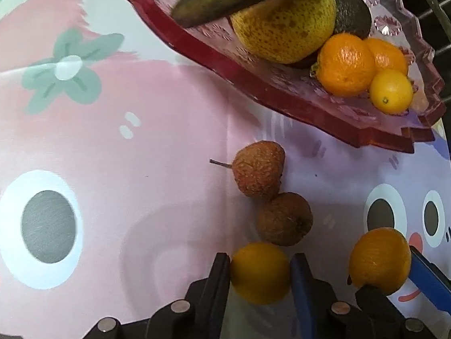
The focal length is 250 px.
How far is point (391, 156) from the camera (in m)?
0.212
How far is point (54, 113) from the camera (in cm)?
10.7
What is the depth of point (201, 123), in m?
0.144
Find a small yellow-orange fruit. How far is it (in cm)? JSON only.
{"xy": [260, 272], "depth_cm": 11.5}
